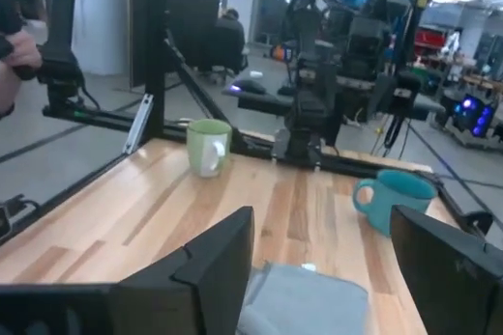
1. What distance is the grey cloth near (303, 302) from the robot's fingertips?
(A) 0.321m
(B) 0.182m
A
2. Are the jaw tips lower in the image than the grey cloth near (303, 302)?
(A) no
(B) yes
A
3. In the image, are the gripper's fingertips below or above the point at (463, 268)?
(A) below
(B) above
B
